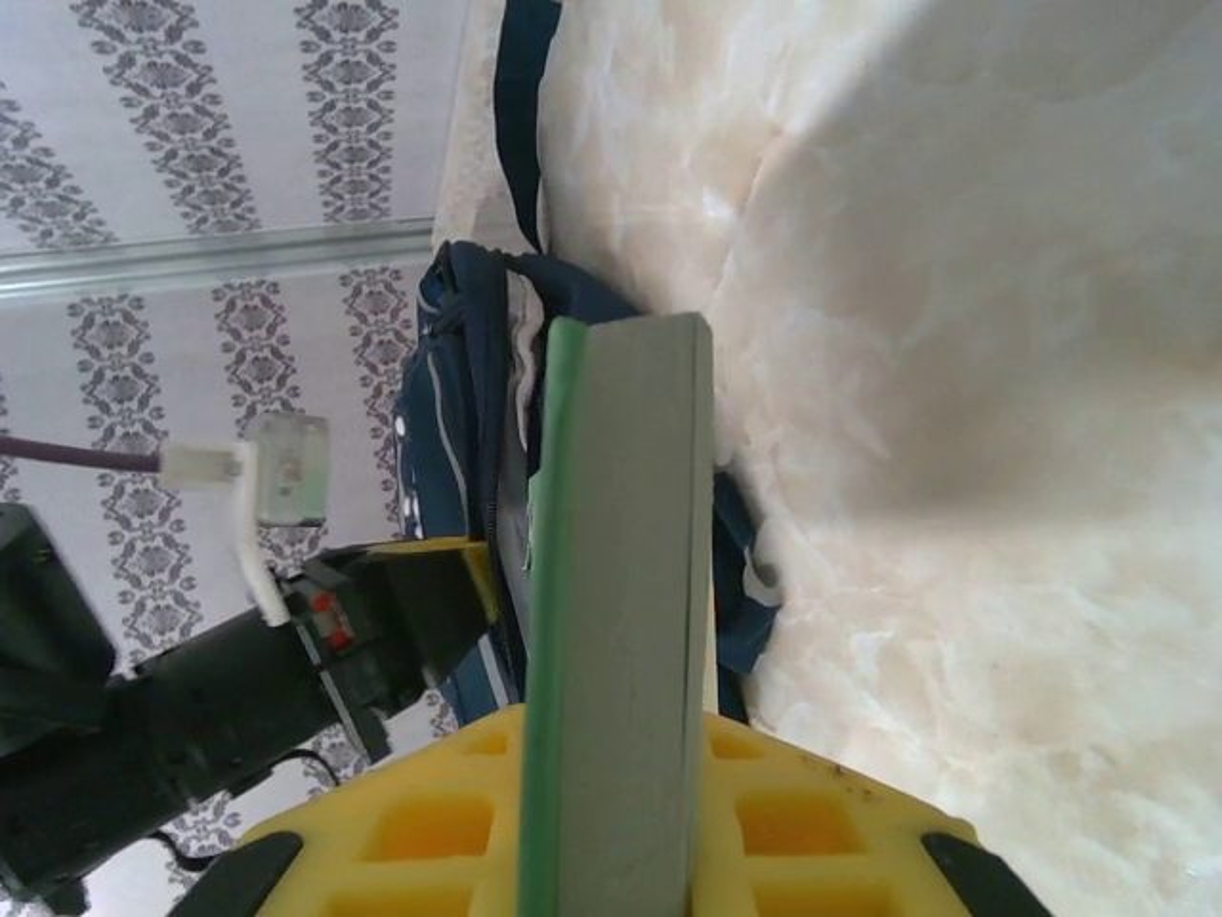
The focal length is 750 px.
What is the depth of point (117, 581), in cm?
73.8
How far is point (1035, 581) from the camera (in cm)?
15.6
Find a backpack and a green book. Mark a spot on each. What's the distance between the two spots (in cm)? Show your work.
Backpack: pixel (468, 409), depth ≈ 34.1 cm
Green book: pixel (621, 545), depth ≈ 6.0 cm
Difference across the image ≈ 7.3 cm
Depth difference = 34.1 - 6.0 = 28.1 cm
Distance = sqrt(difference across the image^2 + depth difference^2) = sqrt(7.3^2 + 28.1^2) = 29.0 cm
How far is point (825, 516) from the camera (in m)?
0.22
